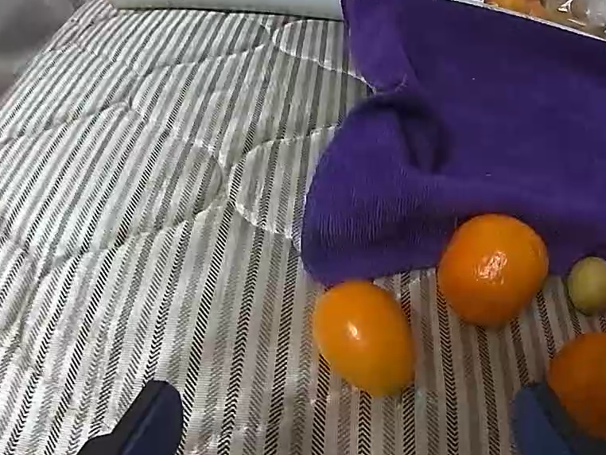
### Need depth of the orange fruit located at 491,270 from the camera.
169 millimetres.

### Grasp planning: width of the orange fruit located at 491,270?
42 millimetres.

